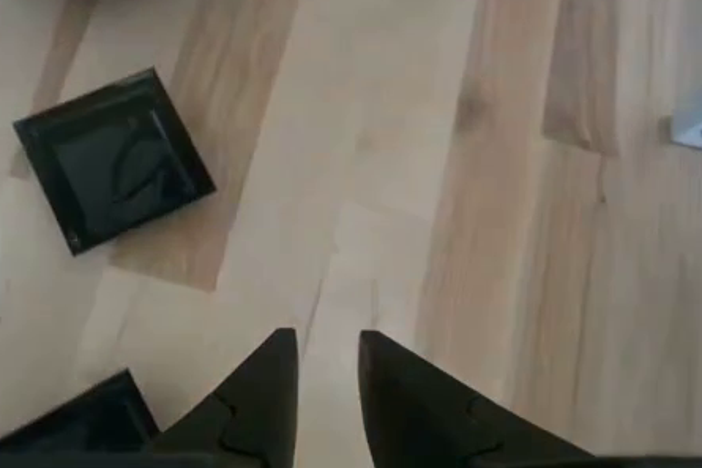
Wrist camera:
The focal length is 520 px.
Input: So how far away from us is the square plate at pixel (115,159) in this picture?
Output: The range from the camera to the square plate at pixel (115,159) is 214 mm.
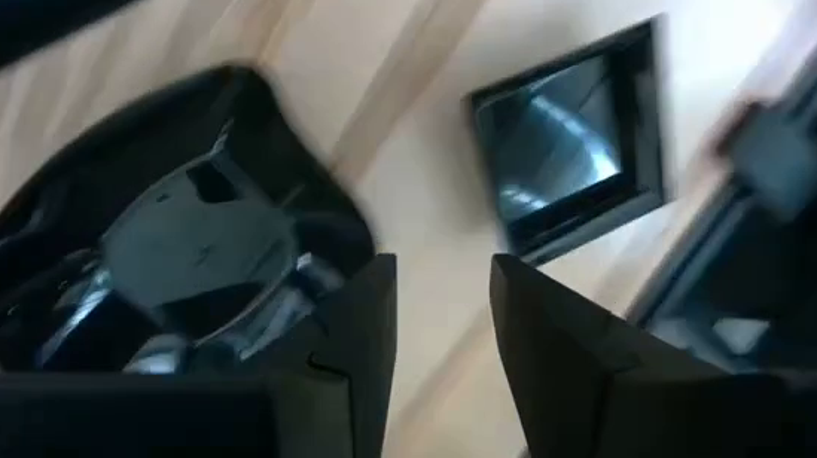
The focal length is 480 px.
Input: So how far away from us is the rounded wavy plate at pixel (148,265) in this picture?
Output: The range from the camera to the rounded wavy plate at pixel (148,265) is 123 mm.
